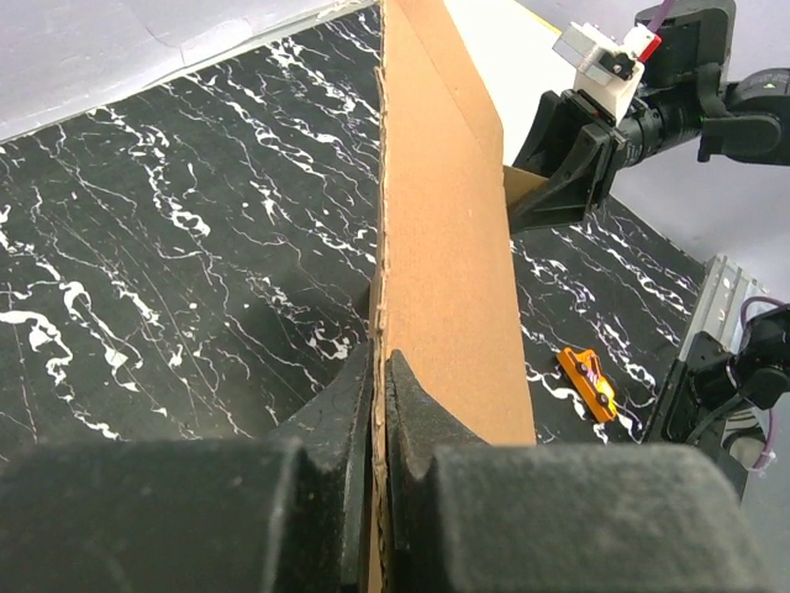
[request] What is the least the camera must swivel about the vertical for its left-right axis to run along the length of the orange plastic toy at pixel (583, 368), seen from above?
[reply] ~57 deg
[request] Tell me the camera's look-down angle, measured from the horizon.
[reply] ~54 deg
